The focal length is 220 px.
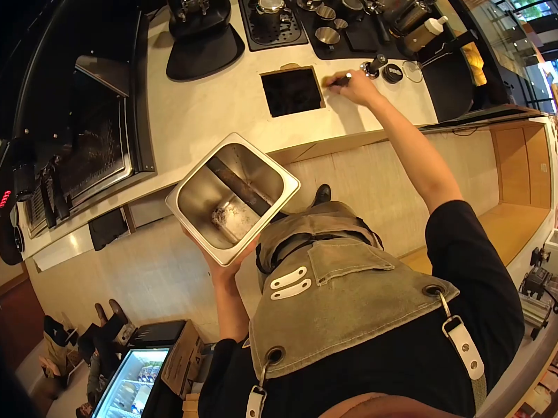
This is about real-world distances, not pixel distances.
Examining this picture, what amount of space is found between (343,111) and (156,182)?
0.55 m

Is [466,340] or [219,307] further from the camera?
[219,307]

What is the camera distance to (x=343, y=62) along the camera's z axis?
20.34 inches

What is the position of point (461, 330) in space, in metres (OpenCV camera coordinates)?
(0.173, 0.120, 0.124)

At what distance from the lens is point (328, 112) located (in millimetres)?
523

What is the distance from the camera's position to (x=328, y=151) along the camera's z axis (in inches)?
56.21

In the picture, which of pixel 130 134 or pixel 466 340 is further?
pixel 130 134

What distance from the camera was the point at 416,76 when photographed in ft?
1.73

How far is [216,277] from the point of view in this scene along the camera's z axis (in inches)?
15.07

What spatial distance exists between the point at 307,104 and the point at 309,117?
391mm

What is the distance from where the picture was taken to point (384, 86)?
0.52 metres

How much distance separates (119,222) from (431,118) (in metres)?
1.12

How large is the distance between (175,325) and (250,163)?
1652 millimetres

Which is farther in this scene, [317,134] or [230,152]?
[317,134]

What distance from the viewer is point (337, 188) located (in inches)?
57.41

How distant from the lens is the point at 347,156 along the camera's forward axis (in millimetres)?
1416

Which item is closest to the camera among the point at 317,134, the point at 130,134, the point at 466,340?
the point at 466,340

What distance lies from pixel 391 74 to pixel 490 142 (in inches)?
98.03

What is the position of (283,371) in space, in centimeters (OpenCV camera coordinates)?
(0.0, 16.2, 17.0)

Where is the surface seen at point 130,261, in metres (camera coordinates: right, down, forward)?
(-1.268, 0.434, 1.456)

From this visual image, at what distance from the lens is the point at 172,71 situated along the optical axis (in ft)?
1.53

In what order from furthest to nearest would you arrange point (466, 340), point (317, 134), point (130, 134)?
point (317, 134) > point (130, 134) > point (466, 340)

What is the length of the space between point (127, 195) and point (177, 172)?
0.625ft
